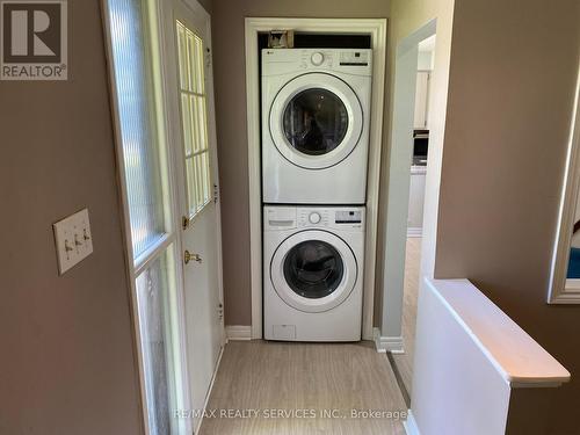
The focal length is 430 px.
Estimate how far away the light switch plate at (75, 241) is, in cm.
91.5
